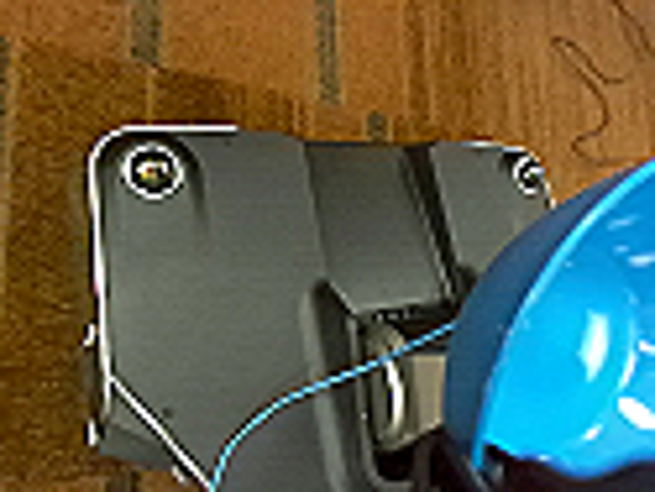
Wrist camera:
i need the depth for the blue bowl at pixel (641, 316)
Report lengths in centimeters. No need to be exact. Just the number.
18
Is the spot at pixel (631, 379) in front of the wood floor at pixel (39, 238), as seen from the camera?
Yes
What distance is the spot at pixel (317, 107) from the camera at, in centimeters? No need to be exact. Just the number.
93
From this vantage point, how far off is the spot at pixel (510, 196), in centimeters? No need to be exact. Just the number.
70
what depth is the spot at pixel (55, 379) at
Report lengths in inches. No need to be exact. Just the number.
27
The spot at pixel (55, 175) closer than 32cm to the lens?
No
